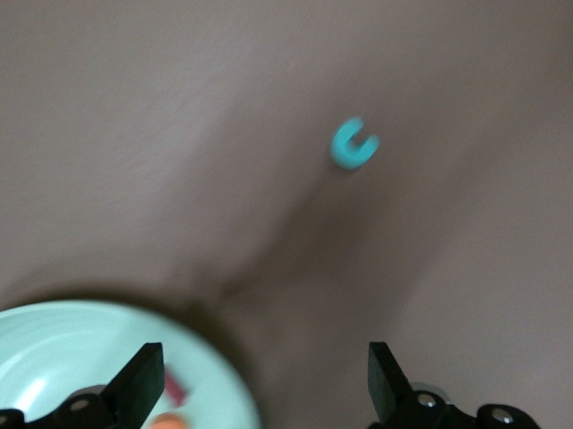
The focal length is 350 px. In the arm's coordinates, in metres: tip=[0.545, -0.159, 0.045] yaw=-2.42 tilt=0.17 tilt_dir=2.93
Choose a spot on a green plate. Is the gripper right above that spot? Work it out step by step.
Green plate: pixel (54, 357)
Spot straight below the gripper: (263, 300)
Gap right in the image ~ -0.123 m
Gap up in the image ~ -0.023 m
Image right, in the arm's axes = (cos(yaw), sin(yaw)) = (cos(-2.42), sin(-2.42)) = (-0.751, -0.661)
Image up, in the arm's axes = (-sin(yaw), cos(yaw)) = (0.661, -0.751)
Move = gap right * image right + gap up * image up = -0.123 * (-0.751, -0.661) + (-0.023) * (0.661, -0.751) = (0.077, 0.099) m
New position = tip + move = (0.545, -0.159) + (0.077, 0.099) = (0.622, -0.060) m
Distance to move = sqrt(0.077**2 + 0.099**2) = 0.125 m
Lined up (within 0.02 m)? 0.125 >= 0.02, so no
